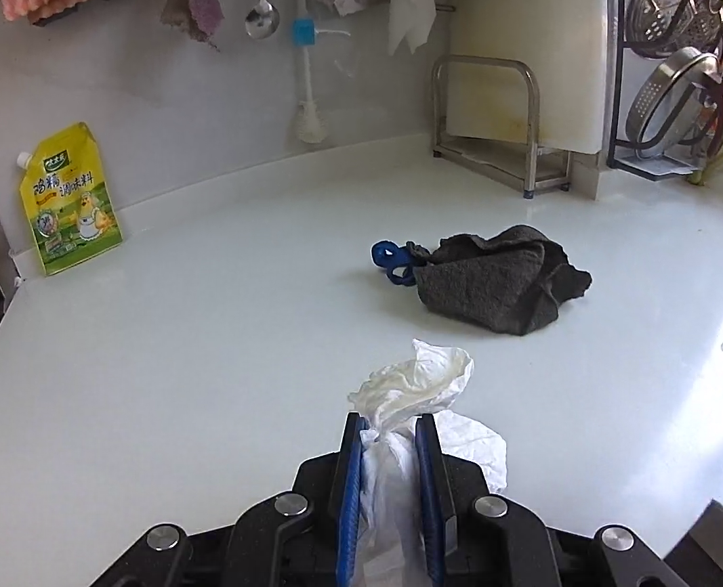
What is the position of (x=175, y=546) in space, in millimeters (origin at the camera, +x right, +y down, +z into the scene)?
(-35, 45, 60)

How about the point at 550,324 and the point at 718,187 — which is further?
the point at 718,187

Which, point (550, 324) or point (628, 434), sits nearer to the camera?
point (628, 434)

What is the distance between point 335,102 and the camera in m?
0.547

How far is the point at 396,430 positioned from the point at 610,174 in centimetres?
50.2

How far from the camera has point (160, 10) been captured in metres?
0.385

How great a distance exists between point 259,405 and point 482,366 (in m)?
0.141

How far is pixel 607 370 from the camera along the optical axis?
0.764ft

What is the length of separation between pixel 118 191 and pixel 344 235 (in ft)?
1.068

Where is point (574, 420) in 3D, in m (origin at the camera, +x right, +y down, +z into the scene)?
(0.121, 0.071, 0.205)

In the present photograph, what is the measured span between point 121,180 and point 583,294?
54.6cm

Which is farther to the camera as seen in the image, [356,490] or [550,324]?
[550,324]

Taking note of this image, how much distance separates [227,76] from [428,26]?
26.7 centimetres

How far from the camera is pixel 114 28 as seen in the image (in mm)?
371

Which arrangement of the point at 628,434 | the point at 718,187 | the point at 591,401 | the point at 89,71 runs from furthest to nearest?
the point at 718,187, the point at 89,71, the point at 591,401, the point at 628,434

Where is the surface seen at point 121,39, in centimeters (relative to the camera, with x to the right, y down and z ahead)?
(-30.5, -32.2, 38.4)

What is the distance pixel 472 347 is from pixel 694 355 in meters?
0.174

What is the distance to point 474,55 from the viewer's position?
48.9 centimetres

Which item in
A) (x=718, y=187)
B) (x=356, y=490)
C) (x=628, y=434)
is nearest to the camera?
(x=356, y=490)

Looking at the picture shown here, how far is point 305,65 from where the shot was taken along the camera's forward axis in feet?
1.635

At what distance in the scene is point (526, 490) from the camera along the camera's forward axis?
0.574ft

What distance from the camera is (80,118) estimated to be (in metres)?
0.409

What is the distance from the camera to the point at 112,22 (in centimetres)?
36.6
